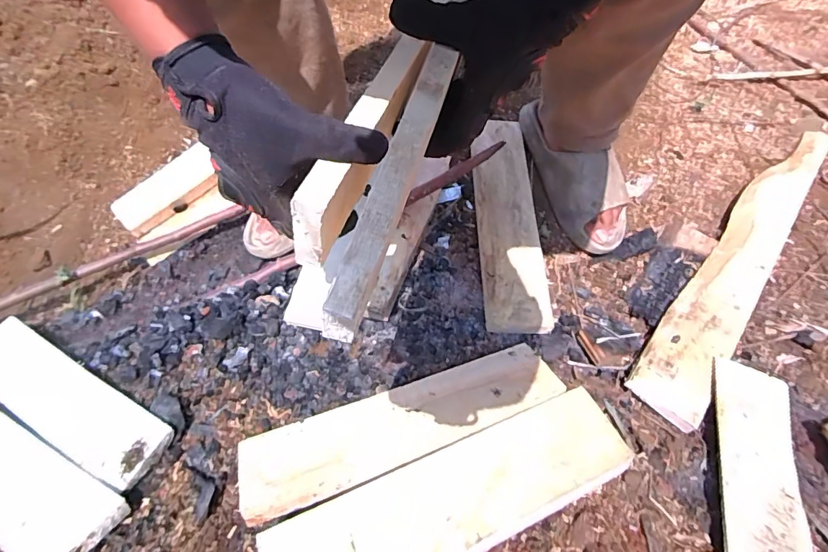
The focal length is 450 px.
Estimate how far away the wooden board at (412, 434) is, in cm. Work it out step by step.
Opposite edges: (238, 490), (546, 363)
Real size ≈ 39.7 cm
Size in the image = √((546 − 238)² + (490 − 363)²) = 333 px
Depth = focal length × real size / size in the image = 450 × 39.7 / 333 = 53.6 cm
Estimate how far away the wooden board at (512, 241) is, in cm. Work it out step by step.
Opposite edges: (500, 120), (519, 334)
Real size ≈ 34.2 cm
Size in the image = √((519 − 500)² + (334 − 120)²) = 215 px
Depth = focal length × real size / size in the image = 450 × 34.2 / 215 = 71.6 cm
